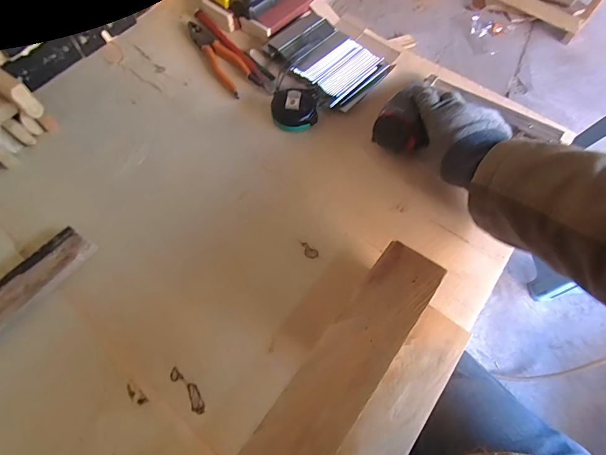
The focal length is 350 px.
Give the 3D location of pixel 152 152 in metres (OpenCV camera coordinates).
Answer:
(-0.221, -0.110, 0.508)

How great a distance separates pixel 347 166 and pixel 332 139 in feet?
0.175

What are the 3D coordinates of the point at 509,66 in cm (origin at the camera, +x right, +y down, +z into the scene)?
(83.7, -65.3, 140.5)

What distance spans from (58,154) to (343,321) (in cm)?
47.8

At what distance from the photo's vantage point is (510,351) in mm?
964

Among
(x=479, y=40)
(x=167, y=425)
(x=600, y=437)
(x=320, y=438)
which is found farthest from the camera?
(x=479, y=40)

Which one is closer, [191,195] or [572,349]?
[191,195]

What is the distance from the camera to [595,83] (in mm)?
1355

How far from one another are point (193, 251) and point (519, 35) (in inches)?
65.97

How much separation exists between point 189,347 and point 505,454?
36.7cm

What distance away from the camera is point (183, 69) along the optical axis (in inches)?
22.71

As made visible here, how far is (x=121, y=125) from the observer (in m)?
0.527

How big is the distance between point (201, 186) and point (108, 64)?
0.987 ft

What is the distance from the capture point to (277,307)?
0.410 metres

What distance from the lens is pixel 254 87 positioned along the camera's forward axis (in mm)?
553

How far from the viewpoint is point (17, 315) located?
0.388 meters

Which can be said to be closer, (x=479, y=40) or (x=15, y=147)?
(x=15, y=147)

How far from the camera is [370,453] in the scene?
0.335 m

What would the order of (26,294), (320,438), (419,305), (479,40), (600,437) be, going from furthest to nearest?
(479,40), (600,437), (26,294), (419,305), (320,438)

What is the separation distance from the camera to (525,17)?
144.7cm

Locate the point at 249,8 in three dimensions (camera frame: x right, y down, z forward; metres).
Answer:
(-0.089, -0.361, 0.572)

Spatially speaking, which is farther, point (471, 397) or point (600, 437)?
point (600, 437)

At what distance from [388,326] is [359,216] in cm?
18.8
